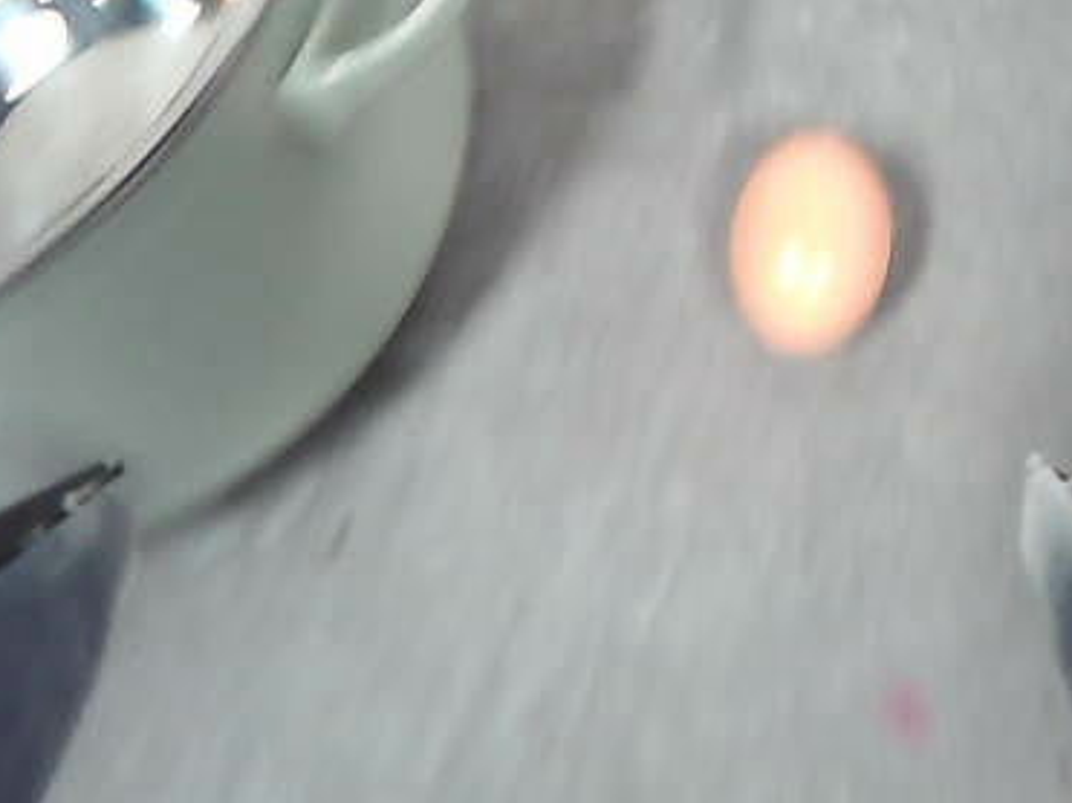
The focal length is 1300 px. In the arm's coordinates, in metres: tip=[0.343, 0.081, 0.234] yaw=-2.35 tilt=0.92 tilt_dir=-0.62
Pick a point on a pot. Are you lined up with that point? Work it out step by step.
Pot: pixel (70, 70)
Going straight down, the gripper lands at: (777, 795)
Gap right in the picture ~ -0.216 m
Gap up in the picture ~ 0.221 m
Picture right, in the arm's axes = (cos(yaw), sin(yaw)) = (cos(-2.35), sin(-2.35)) = (-0.703, -0.711)
Picture up, in the arm's axes = (-sin(yaw), cos(yaw)) = (0.711, -0.703)
Move = gap right * picture right + gap up * picture up = -0.216 * (-0.703, -0.711) + 0.221 * (0.711, -0.703) = (0.309, -0.002) m
Target = tip + move = (0.343, 0.081) + (0.309, -0.002) = (0.652, 0.079) m
Length of the move = sqrt(0.309**2 + (-0.002)**2) = 0.309 m
Lined up (within 0.02 m)? 0.309 >= 0.02, so no
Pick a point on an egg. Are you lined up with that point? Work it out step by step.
Egg: pixel (813, 209)
Going straight down, the gripper lands at: (777, 795)
Gap right in the picture ~ 0.021 m
Gap up in the picture ~ 0.135 m
Picture right, in the arm's axes = (cos(yaw), sin(yaw)) = (cos(-2.35), sin(-2.35)) = (-0.703, -0.711)
Picture up, in the arm's axes = (-sin(yaw), cos(yaw)) = (0.711, -0.703)
Move = gap right * picture right + gap up * picture up = 0.021 * (-0.703, -0.711) + 0.135 * (0.711, -0.703) = (0.081, -0.110) m
Target = tip + move = (0.343, 0.081) + (0.081, -0.110) = (0.424, -0.029) m
Length of the move = sqrt(0.081**2 + (-0.110)**2) = 0.137 m
Lined up (within 0.02 m)? 0.137 >= 0.02, so no
